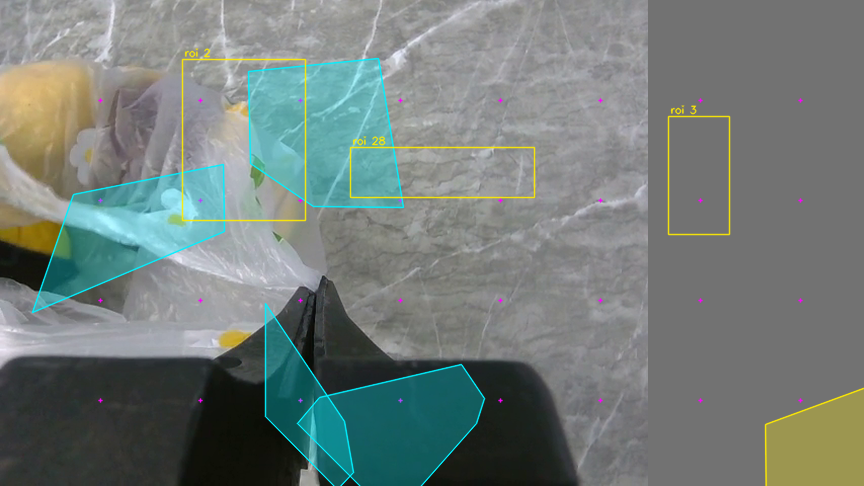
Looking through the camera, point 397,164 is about 11.9 in away.
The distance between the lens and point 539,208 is 11.1 in.
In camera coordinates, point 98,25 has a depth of 14.4 in.
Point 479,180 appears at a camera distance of 11.4 in.
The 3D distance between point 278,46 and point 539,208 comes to 9.6 in.
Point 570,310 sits 10.5 in from the camera.
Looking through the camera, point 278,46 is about 13.2 in away.
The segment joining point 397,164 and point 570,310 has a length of 6.2 in.
